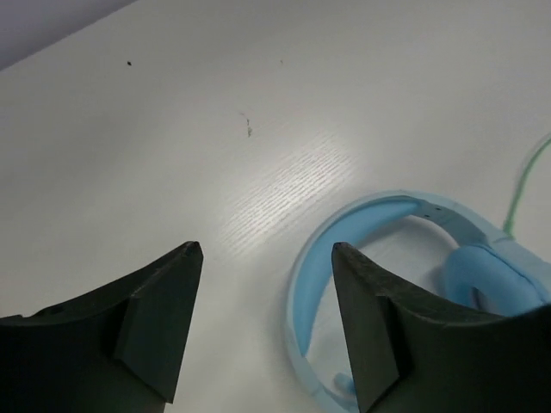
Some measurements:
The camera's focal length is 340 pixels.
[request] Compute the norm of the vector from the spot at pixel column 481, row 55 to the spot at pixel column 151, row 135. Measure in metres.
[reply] 0.349
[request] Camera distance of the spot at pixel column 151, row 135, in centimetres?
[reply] 31.3
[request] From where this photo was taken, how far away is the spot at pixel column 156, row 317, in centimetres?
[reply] 10.0
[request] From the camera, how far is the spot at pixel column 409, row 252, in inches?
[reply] 11.8
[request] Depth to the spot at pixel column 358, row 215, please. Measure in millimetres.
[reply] 258
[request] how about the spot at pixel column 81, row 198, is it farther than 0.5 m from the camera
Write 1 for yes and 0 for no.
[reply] 0
